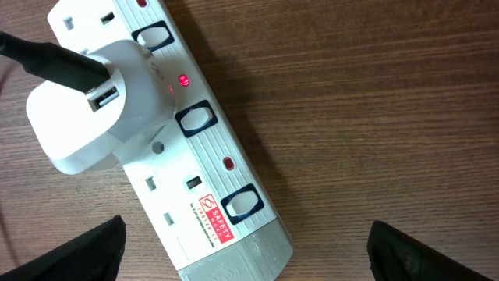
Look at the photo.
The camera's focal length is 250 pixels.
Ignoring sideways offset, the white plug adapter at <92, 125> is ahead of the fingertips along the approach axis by 3.2 centimetres.
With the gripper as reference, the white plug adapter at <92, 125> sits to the left.
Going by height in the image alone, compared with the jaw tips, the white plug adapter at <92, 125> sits higher.
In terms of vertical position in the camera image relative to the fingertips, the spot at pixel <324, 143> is further up.
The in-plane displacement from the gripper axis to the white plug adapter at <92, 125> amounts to 6.9 centimetres to the left and 3.1 centimetres up.
